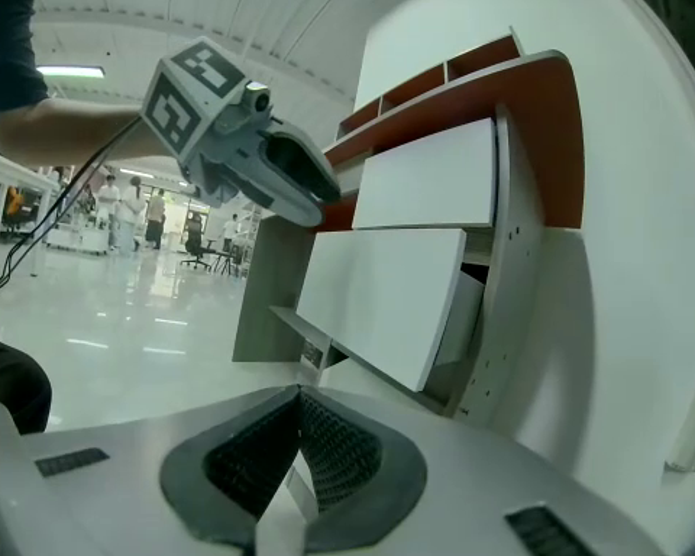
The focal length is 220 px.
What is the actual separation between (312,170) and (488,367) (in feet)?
0.901

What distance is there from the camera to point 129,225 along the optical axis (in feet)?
8.711

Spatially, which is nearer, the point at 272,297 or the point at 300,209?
the point at 300,209

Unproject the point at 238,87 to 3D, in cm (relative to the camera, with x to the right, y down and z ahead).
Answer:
(-8.3, -16.1, 13.3)

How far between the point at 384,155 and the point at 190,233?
4482 mm

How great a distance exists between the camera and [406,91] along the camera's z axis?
2.398ft

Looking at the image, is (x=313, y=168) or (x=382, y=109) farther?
(x=382, y=109)

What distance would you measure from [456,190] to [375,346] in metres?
0.177

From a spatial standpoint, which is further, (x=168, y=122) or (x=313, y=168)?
(x=313, y=168)

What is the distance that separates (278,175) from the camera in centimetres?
17.4

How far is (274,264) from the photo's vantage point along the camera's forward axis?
878 millimetres

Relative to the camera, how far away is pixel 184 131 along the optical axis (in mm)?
120

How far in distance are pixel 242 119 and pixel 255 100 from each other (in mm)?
23

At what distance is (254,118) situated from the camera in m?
0.160

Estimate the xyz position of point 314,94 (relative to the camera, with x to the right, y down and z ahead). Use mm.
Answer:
(-330, -2454, 2422)

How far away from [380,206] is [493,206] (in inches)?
5.77

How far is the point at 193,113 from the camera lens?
11.1 cm

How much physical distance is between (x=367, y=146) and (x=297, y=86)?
119.44 inches

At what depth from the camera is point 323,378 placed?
1.129ft

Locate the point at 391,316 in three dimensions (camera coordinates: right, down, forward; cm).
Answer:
(3.7, 3.1, 18.0)

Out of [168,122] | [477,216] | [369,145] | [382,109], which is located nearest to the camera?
[168,122]

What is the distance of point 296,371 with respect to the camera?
91.9 cm

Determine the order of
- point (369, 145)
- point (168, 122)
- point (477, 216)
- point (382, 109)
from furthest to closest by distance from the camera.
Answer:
1. point (382, 109)
2. point (369, 145)
3. point (477, 216)
4. point (168, 122)
